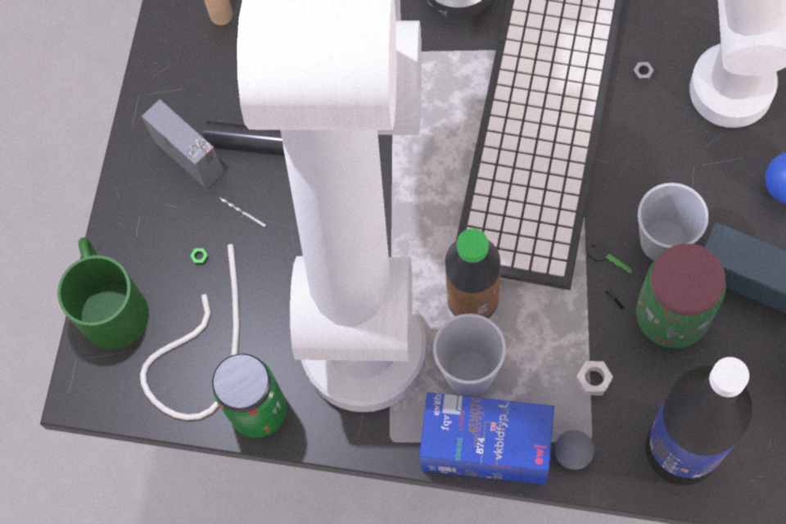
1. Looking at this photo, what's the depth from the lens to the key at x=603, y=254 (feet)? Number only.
5.2
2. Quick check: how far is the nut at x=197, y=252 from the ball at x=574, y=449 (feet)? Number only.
1.5
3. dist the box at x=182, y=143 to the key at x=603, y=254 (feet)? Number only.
1.5
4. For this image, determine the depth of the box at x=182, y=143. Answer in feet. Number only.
5.1
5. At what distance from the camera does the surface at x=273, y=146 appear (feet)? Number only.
5.3
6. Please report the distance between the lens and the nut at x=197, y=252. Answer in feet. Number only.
5.2
